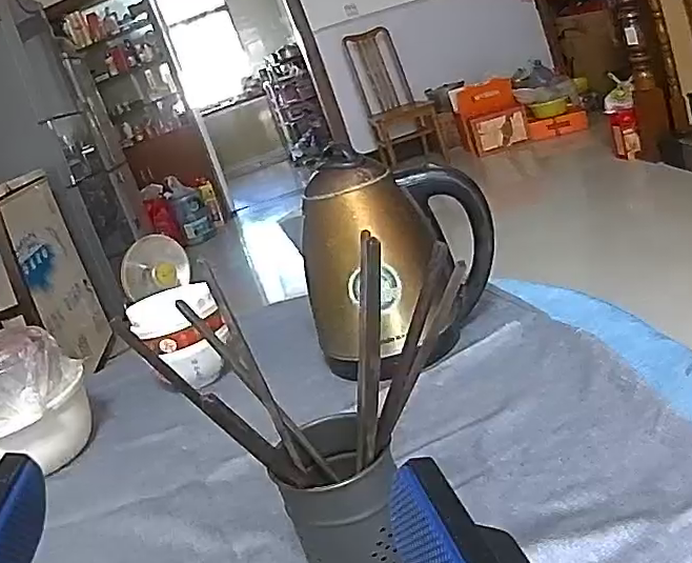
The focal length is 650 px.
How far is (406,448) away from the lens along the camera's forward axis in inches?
21.48

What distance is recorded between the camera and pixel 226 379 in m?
0.78

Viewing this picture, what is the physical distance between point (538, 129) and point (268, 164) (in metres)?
2.13

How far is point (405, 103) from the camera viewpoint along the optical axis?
15.764 feet

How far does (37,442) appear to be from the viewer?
63.4cm

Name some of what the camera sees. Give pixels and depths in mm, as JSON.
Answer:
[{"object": "dark grey utensil holder", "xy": [343, 530], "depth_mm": 380}]

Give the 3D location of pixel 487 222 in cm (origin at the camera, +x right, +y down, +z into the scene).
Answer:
(15.3, -6.2, 68.4)

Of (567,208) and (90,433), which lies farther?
(567,208)

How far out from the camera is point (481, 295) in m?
0.71

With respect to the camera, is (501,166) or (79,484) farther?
(501,166)

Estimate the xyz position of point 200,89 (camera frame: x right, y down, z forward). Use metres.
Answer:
(-1.088, -1.489, 4.768)

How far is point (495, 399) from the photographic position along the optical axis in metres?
0.58

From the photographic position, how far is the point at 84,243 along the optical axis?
2.94 m

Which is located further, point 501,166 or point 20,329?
point 501,166

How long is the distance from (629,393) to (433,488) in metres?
0.45

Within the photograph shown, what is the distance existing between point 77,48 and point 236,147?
1474 millimetres

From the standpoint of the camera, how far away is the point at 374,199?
2.109ft

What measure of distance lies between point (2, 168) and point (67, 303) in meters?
0.92
